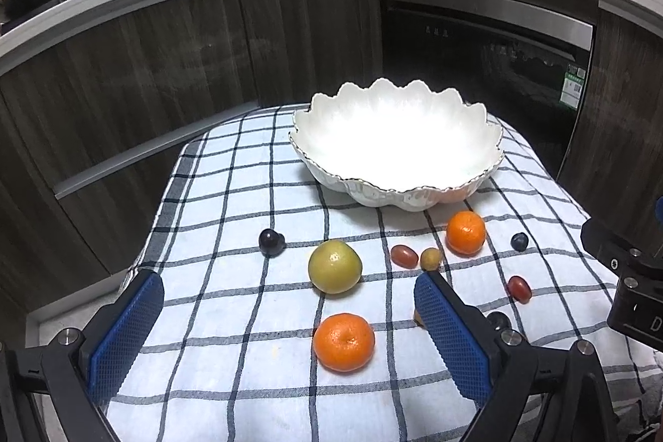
[INFO] required jaw opening for the green-yellow fruit: 1.8 inches
[INFO] estimated depth of the green-yellow fruit: 9.9 inches
[INFO] closer: the white scalloped bowl or the dark berry near column 270, row 241: The dark berry
[INFO] depth of the cloth near column 226, row 402: 7.8 inches
